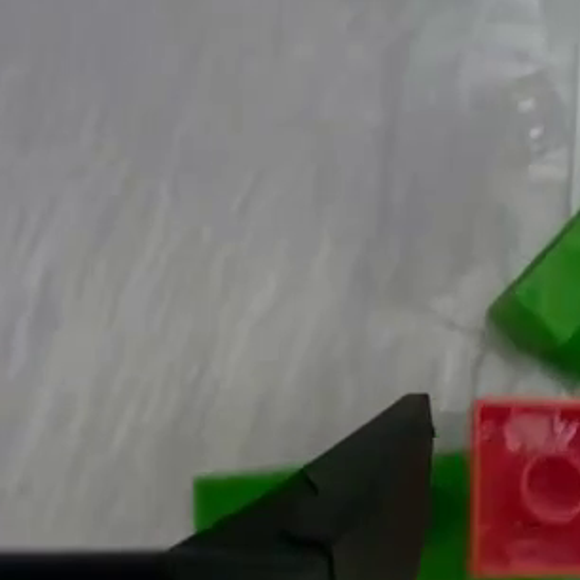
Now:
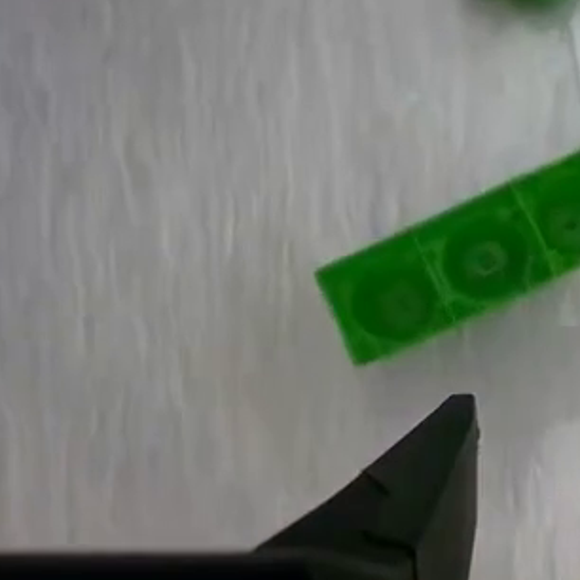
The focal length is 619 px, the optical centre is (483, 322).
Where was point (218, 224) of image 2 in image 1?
[116, 402]
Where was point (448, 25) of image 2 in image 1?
[469, 257]
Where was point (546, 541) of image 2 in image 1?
out of view
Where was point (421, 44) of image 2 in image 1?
[433, 268]
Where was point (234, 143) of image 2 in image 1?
[175, 310]
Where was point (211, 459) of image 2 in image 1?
out of view
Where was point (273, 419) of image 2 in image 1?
out of view
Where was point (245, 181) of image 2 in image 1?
[170, 359]
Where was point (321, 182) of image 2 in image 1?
[262, 389]
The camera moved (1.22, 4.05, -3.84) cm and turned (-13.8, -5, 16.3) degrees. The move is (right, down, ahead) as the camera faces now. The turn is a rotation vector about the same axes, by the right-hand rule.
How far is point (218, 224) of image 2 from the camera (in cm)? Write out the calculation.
Same point in image 1: (116, 402)
Lens distortion: small
Corrected for the turn = (116, 402) rotated by (13.8, 5, -16.3) degrees = (205, 340)
Parallax in y = 340 - 224 = 116 px
Pixels from centre = 340 - 322 = 18 px
Depth = (focal length × move down - pixels from centre × move ahead) / parallax = (619 × 4.05 - 18 × (-3.84)) / 116 = (2506.95 - (-69.12)) / 116 = 2576.07 / 116 = 22.2 cm
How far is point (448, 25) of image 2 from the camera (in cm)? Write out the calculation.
Same point in image 1: (469, 257)
Lens distortion: small
Corrected for the turn = (469, 257) rotated by (13.8, 5, -16.3) degrees = (483, 100)
Parallax in y = 100 - 25 = 75 px
Pixels from centre = 100 - 322 = -222 px
Depth = (focal length × move down - pixels from centre × move ahead) / parallax = (619 × 4.05 - (-222) × (-3.84)) / 75 = (2506.95 - 852.48) / 75 = 1654.47 / 75 = 22.1 cm
